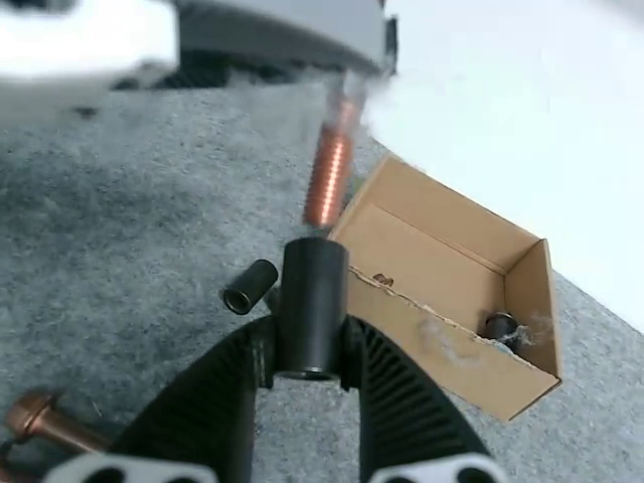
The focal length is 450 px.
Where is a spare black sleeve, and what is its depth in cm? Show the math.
Location: (250, 287)
Endpoints: (229, 308), (271, 263)
Span in pixels = √((271 − 229)² + (308 − 263)²) = 62 px
Actual span ≈ 3.7 cm
Depth = focal length × actual span ÷ span in pixels = 450 × 3.7 ÷ 62 = 26.9 cm
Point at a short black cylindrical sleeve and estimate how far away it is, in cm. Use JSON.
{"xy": [314, 303], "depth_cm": 12.6}
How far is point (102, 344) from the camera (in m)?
0.214
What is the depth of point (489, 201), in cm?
46.3
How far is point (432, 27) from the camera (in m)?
0.439
